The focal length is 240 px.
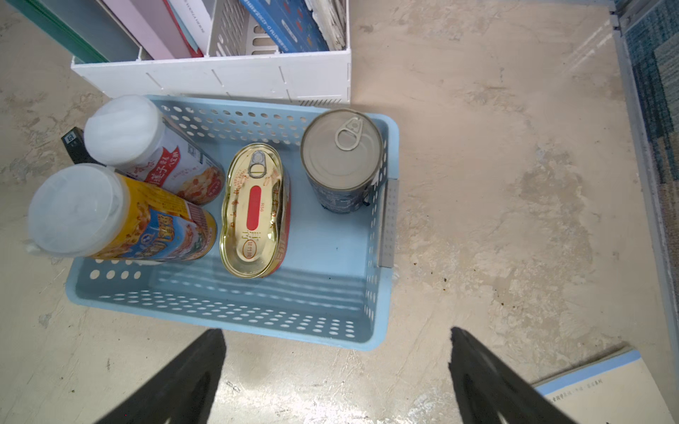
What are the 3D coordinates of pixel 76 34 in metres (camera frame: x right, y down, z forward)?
(-0.285, -0.180, 0.261)

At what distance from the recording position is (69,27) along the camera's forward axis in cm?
25.3

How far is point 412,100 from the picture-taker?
0.350 m

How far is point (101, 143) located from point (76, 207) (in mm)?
65

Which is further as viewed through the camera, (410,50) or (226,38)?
(410,50)

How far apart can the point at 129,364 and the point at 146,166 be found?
8.99 inches

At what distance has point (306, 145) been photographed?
0.719 feet

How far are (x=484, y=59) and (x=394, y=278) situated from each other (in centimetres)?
33.7

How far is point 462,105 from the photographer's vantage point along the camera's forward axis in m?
0.344

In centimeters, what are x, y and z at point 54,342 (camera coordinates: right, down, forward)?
(-34.8, 15.4, 29.4)

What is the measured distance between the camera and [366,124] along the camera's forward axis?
0.220m

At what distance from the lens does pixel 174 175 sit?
0.258 meters

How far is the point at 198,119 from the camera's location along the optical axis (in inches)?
11.65

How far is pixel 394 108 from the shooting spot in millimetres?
348

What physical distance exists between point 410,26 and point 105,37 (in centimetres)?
41.6

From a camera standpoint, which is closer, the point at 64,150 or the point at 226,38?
the point at 226,38

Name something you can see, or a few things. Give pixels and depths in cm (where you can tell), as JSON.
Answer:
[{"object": "dark pull-tab can", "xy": [341, 157], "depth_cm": 21.5}, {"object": "basket", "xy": [235, 312]}, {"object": "gold oval tin", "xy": [255, 211], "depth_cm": 27.5}]

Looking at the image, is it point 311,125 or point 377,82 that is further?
point 377,82
